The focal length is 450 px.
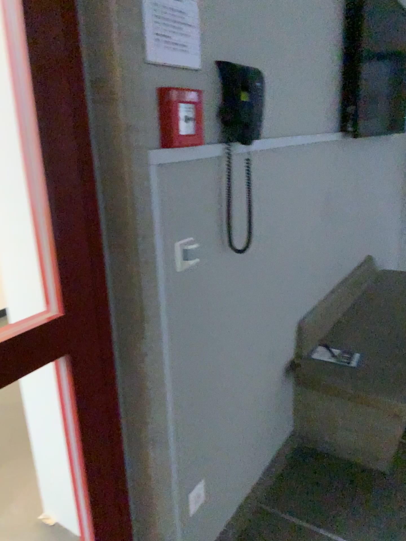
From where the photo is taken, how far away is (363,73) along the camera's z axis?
360 centimetres

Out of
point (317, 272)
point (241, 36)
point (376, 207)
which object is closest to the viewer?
point (241, 36)

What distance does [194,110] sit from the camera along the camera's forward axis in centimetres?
112

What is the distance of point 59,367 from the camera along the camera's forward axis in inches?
40.2

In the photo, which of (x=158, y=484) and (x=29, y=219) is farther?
(x=158, y=484)

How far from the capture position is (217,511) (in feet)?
5.40

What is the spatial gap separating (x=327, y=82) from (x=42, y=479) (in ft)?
7.10

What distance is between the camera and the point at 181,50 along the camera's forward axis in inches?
44.1

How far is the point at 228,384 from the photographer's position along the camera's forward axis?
5.29 ft

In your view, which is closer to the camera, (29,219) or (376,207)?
(29,219)

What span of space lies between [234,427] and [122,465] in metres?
0.61

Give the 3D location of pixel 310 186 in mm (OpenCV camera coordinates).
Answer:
(514, -371, 2131)

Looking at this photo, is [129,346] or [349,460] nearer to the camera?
[129,346]

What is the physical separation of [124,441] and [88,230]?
1.86 feet

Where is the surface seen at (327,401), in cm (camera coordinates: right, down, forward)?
(57, 62, 203)

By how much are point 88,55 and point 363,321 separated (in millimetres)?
1950

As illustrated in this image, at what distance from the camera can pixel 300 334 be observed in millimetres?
2154

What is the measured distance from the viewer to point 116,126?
956 mm

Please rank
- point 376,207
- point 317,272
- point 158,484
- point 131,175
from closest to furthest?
1. point 131,175
2. point 158,484
3. point 317,272
4. point 376,207

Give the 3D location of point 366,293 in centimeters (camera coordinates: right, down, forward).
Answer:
(99, 18, 273)

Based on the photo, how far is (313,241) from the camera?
225 cm

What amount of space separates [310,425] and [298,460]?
169 millimetres

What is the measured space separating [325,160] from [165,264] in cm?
140
